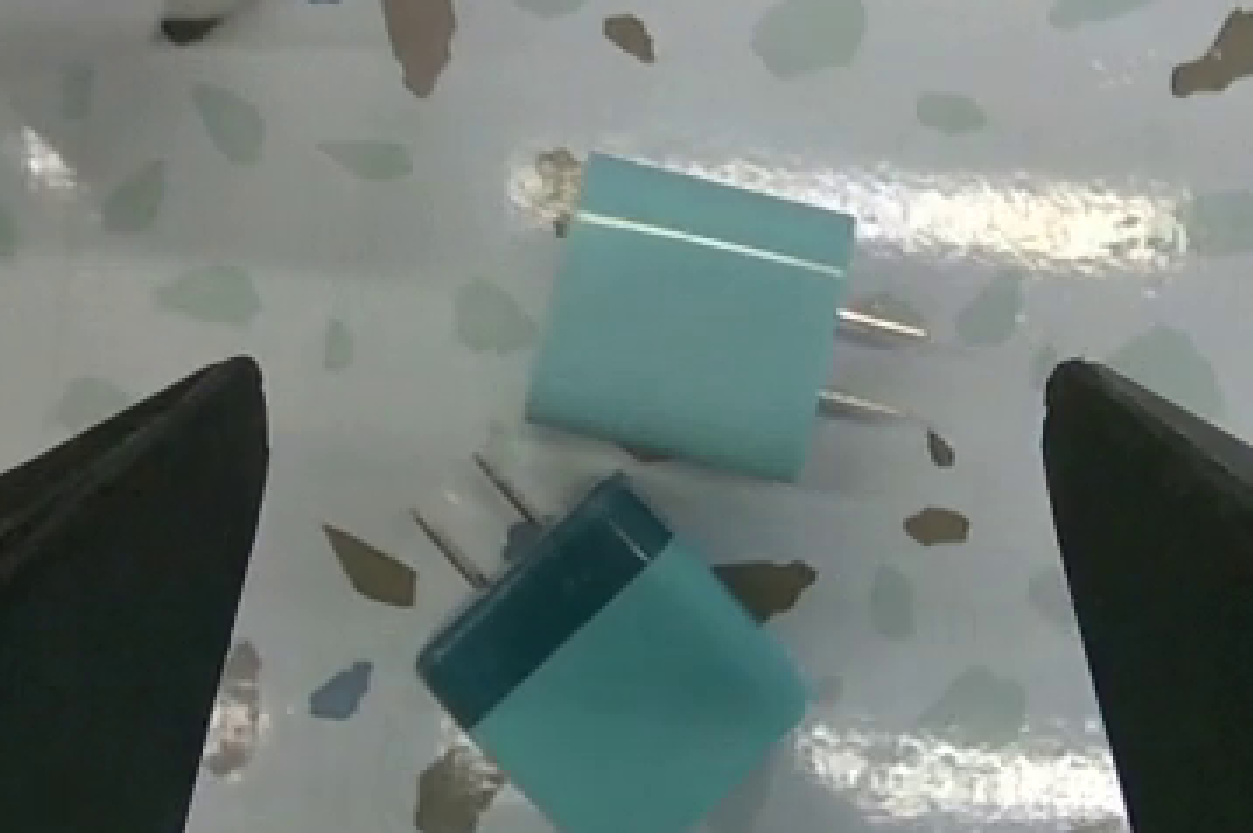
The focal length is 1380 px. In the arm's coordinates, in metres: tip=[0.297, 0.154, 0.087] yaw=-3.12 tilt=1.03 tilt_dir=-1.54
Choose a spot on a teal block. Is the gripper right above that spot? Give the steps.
Teal block: pixel (694, 299)
Spot straight below the gripper: (661, 409)
Offset right in the picture ≈ 0.005 m
Offset up in the picture ≈ 0.016 m
Picture right, in the arm's axes = (cos(yaw), sin(yaw)) = (cos(-3.12), sin(-3.12)) = (-1.000, -0.022)
Picture up, in the arm's axes = (-sin(yaw), cos(yaw)) = (0.022, -1.000)
Move = offset right * picture right + offset up * picture up = 0.005 * (-1.000, -0.022) + 0.016 * (0.022, -1.000) = (-0.005, -0.016) m
Target = tip + move = (0.297, 0.154) + (-0.005, -0.016) = (0.292, 0.138) m
Distance to move = sqrt((-0.005)^2 + (-0.016)^2) = 0.017 m
Lined up (within 0.02 m)? 0.017 < 0.02, so yes
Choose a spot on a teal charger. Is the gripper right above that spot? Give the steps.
Teal charger: pixel (603, 666)
Spot straight below the gripper: (661, 409)
Offset right in the picture ≈ -0.008 m
Offset up in the picture ≈ -0.037 m
Picture right, in the arm's axes = (cos(yaw), sin(yaw)) = (cos(-3.12), sin(-3.12)) = (-1.000, -0.022)
Picture up, in the arm's axes = (-sin(yaw), cos(yaw)) = (0.022, -1.000)
Move = offset right * picture right + offset up * picture up = -0.008 * (-1.000, -0.022) + (-0.037) * (0.022, -1.000) = (0.007, 0.037) m
Target = tip + move = (0.297, 0.154) + (0.007, 0.037) = (0.304, 0.191) m
Distance to move = sqrt(0.007^2 + 0.037^2) = 0.038 m
Lined up (within 0.02 m)? 0.038 >= 0.02, so no
